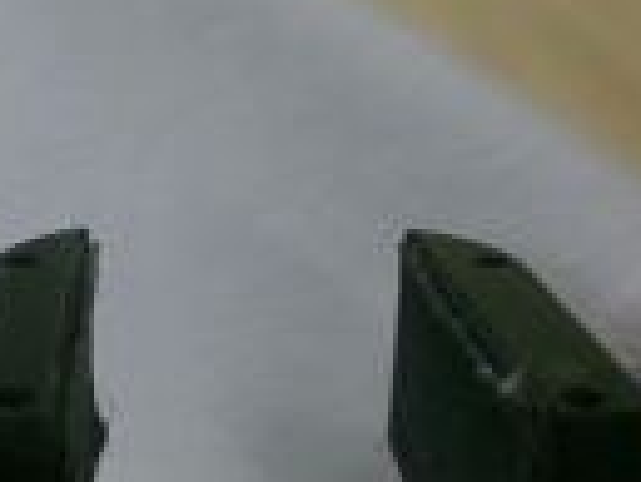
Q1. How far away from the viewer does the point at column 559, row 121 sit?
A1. About 18.5 centimeters.

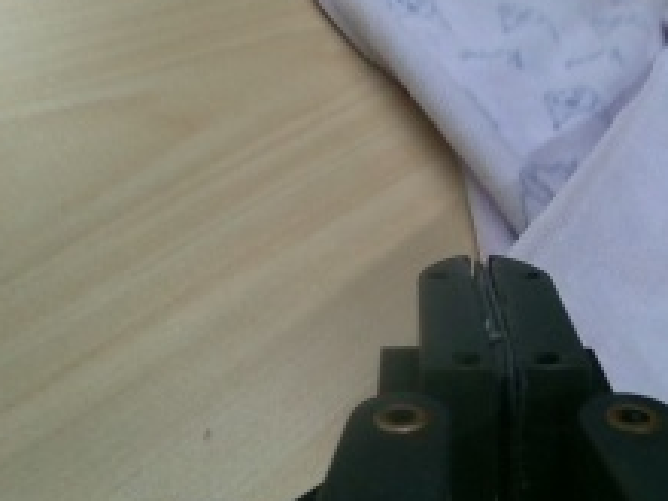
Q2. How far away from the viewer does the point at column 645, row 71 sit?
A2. About 27.1 centimeters.

